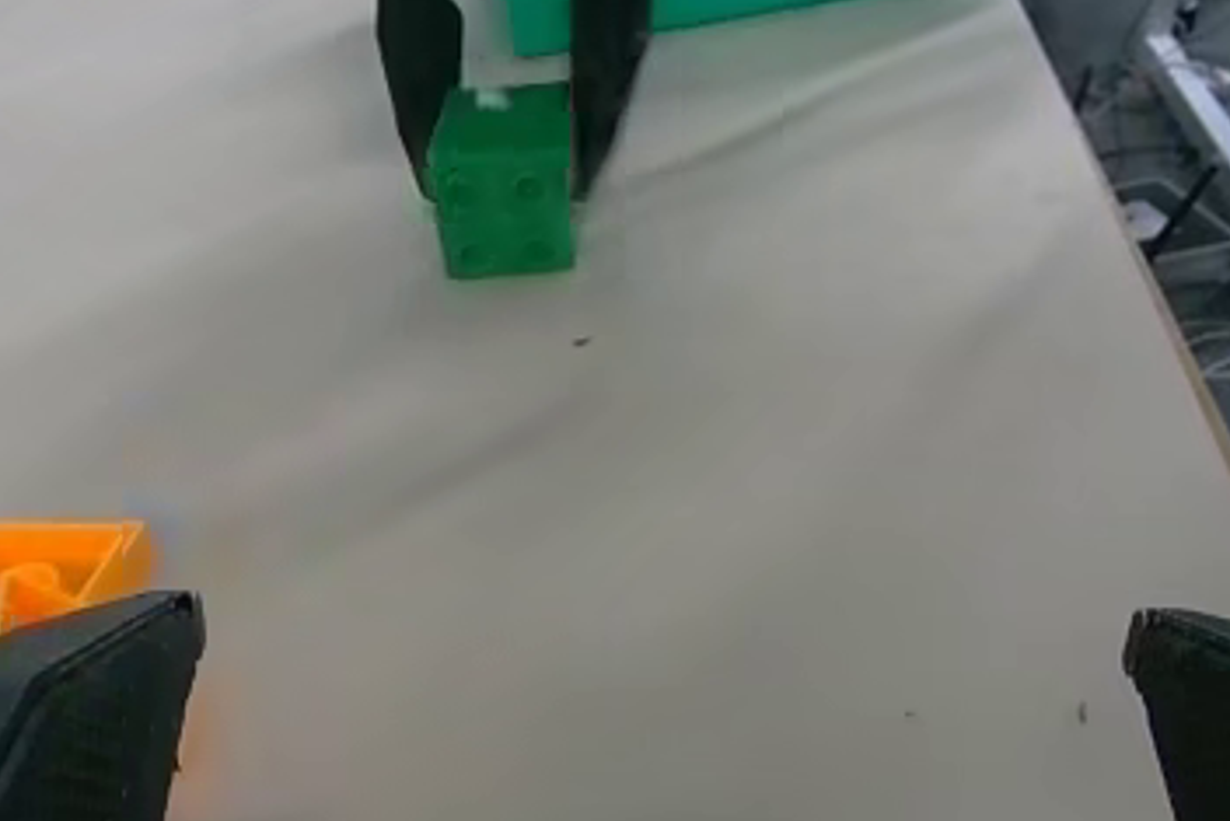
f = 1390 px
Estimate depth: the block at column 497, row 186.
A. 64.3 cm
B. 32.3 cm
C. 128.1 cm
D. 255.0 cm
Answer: B
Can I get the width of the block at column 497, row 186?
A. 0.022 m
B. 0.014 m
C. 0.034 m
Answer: C
